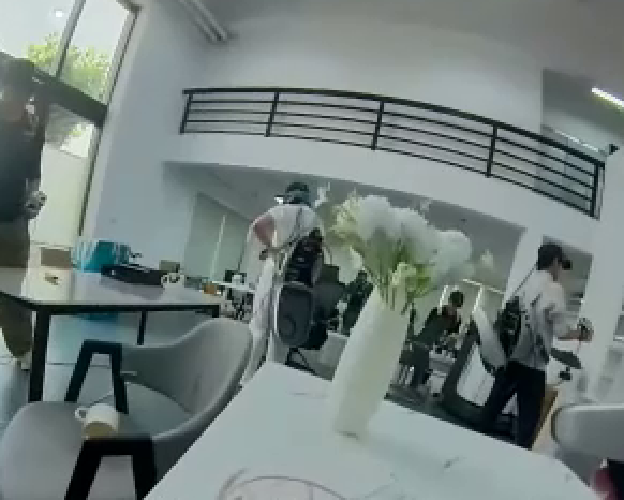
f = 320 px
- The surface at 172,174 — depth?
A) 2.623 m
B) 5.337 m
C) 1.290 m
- B) 5.337 m
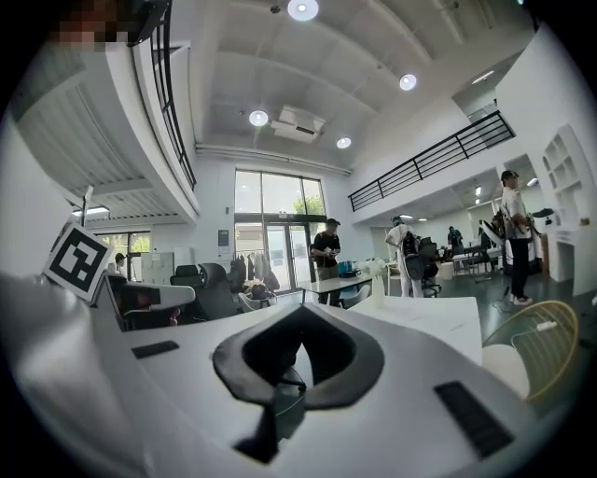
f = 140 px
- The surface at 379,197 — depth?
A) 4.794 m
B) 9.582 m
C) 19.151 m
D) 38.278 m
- A) 4.794 m
